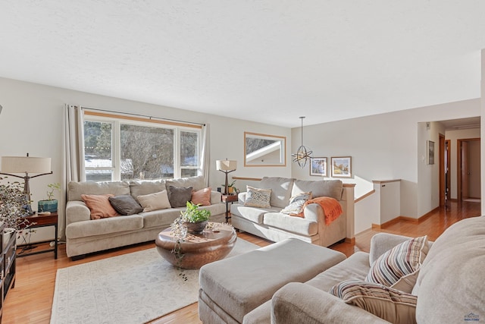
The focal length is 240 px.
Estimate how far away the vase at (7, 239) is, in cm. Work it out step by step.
Opposite edges: (16, 231), (2, 247)
Physical size ≈ 19.0 cm
Size in pixels = √((16 - 2)² + (247 - 231)²) = 21 px
Distance = focal length · physical size / size in pixels = 240 · 19.0 / 21 = 217.1 cm
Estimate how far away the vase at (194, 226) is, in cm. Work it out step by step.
Opposite edges: (184, 223), (207, 222)
Physical size ≈ 27.7 cm
Size in pixels = √((207 - 184)² + (223 - 222)²) = 23 px
Distance = focal length · physical size / size in pixels = 240 · 27.7 / 23 = 289.0 cm
